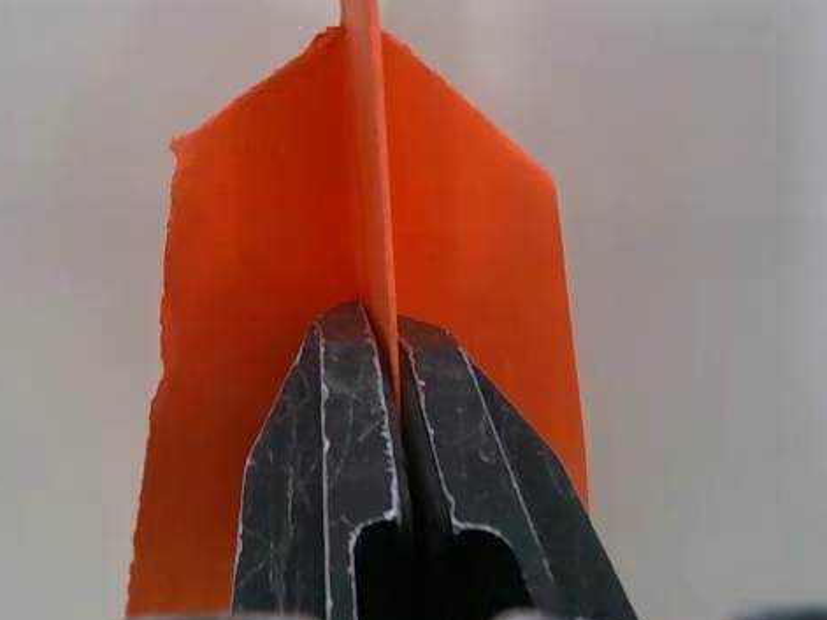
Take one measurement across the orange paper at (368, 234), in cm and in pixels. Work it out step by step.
Real size ≈ 6.5 cm
Edge pixels: (171, 214), (562, 254)
Size in the image = √((562 - 171)² + (254 - 214)²) = 393 px
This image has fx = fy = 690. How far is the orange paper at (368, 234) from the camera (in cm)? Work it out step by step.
Depth = focal length × real size / size in the image = 690 × 6.5 / 393 = 11.4 cm
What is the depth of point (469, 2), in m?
0.14
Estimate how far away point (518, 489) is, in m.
0.06
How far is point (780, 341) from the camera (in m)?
0.13
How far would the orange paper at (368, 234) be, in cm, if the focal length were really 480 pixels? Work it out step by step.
Depth = focal length × real size / size in the image = 480 × 6.5 / 393 = 7.9 cm
